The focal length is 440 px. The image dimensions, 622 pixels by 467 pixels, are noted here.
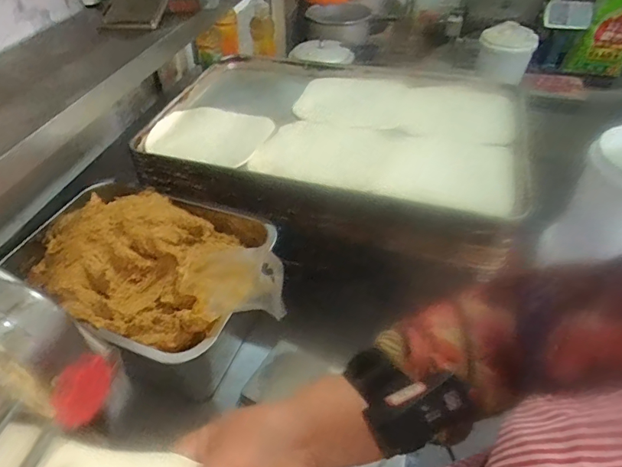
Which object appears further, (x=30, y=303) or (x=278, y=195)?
(x=278, y=195)

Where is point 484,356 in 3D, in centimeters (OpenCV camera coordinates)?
(12.8, 9.2, 34.4)

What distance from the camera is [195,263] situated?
1.871 ft

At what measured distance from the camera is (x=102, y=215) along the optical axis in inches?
23.02

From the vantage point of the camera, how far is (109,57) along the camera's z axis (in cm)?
80.5

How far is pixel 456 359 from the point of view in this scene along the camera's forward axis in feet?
1.130

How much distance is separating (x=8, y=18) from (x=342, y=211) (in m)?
0.720

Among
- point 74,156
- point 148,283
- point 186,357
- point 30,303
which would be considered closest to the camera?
point 30,303

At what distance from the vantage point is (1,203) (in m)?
0.905

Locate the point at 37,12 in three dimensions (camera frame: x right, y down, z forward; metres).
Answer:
(-0.554, -0.447, 0.849)

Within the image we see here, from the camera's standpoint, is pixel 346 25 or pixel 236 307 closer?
pixel 236 307

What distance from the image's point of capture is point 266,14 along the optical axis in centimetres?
122.5

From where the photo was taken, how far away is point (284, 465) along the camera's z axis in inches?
12.86

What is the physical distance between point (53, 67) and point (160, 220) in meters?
0.436

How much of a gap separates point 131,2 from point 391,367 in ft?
2.811

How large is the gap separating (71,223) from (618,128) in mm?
1396

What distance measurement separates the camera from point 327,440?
33.3cm

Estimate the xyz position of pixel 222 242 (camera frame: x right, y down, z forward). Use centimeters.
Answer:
(-13.1, 1.3, 64.1)

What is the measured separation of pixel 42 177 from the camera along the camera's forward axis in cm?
98.2

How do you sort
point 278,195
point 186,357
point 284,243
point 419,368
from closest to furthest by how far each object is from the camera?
point 419,368, point 186,357, point 278,195, point 284,243

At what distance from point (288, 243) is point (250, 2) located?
0.796m

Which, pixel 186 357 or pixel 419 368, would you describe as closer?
pixel 419 368

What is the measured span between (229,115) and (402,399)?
2.063 ft
